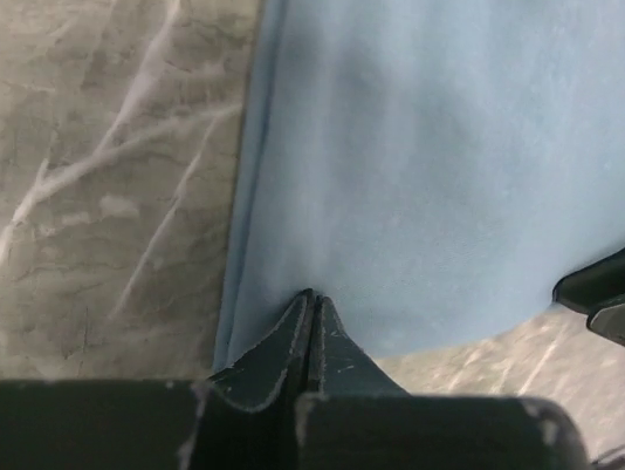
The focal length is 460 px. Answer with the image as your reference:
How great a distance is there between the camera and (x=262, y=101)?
0.402 feet

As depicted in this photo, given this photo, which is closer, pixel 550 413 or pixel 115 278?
pixel 550 413

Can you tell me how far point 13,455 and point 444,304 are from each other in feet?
0.572

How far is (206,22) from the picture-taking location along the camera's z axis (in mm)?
109

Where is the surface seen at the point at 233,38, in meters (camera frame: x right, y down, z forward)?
(-0.019, -0.048, 0.113)

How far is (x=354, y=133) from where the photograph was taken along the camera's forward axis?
13.5 cm

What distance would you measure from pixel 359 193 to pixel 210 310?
0.058 metres

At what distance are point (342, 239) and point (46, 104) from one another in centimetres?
8.7

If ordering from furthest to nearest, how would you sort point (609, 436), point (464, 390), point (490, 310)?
point (609, 436) > point (464, 390) > point (490, 310)

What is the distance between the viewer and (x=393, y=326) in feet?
0.586

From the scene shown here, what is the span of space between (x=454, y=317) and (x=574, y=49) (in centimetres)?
11.5

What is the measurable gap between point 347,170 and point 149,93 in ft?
0.194

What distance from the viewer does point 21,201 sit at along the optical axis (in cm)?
10.2

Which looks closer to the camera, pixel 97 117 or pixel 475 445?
pixel 475 445

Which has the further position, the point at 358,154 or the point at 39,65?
the point at 358,154

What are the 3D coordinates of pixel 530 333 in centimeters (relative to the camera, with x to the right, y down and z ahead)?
(12.7, 5.7, 25.9)

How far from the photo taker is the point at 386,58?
13.0 cm

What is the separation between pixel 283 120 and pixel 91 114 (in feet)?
0.152

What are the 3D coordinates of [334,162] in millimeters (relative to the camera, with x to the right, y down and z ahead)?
(7, -21, 136)

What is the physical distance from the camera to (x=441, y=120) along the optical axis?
0.486 ft

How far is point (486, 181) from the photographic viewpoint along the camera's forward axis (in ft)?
0.556

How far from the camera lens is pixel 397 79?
13.4 centimetres

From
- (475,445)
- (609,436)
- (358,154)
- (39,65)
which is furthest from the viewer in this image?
(609,436)
